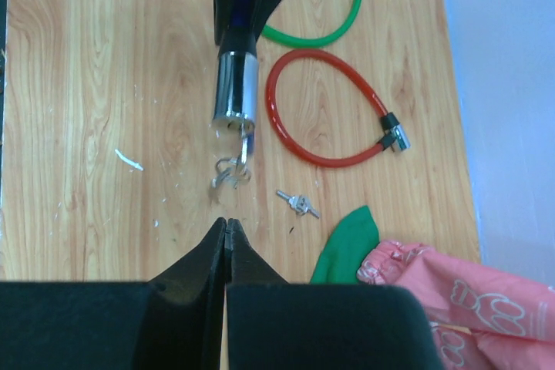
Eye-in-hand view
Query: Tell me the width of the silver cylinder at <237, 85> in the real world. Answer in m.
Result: Just about 0.022 m.
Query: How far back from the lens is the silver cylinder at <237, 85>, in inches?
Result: Approximately 6.8 in.
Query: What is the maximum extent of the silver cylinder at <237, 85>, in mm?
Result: 42 mm or so.
